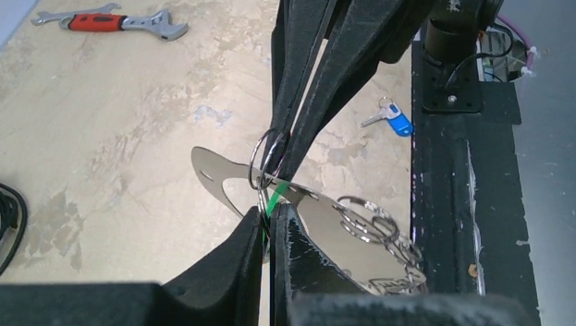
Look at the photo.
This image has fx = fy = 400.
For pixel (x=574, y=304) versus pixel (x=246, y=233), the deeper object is pixel (x=574, y=304).
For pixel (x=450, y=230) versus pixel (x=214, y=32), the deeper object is pixel (x=214, y=32).
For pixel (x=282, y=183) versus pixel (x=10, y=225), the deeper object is pixel (x=10, y=225).
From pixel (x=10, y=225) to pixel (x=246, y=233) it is 20.0 in.
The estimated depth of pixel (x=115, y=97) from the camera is 23.3 in.
